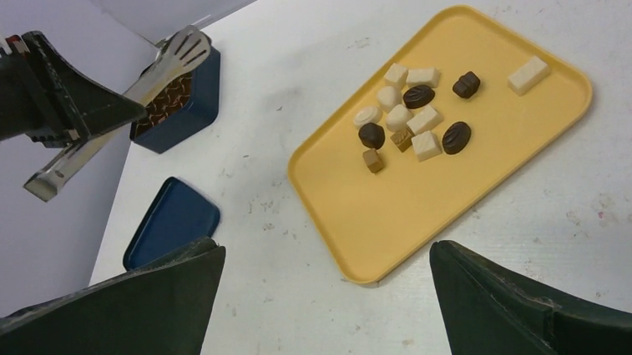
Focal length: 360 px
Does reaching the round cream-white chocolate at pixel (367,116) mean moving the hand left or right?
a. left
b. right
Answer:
b. right
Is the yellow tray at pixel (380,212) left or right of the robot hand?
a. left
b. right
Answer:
b. right
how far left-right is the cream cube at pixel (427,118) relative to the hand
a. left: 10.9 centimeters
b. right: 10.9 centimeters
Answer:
b. right: 10.9 centimeters
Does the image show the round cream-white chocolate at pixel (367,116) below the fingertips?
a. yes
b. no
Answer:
b. no
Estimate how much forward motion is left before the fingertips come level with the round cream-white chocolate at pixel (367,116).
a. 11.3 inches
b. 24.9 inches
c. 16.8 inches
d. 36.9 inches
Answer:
a. 11.3 inches
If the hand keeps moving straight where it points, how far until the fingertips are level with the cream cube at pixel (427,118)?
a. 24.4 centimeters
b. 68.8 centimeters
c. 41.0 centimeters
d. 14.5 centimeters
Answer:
a. 24.4 centimeters
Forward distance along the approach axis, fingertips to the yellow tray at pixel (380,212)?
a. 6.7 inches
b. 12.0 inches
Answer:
a. 6.7 inches
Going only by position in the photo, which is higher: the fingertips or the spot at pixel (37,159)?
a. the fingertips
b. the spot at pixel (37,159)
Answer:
b. the spot at pixel (37,159)
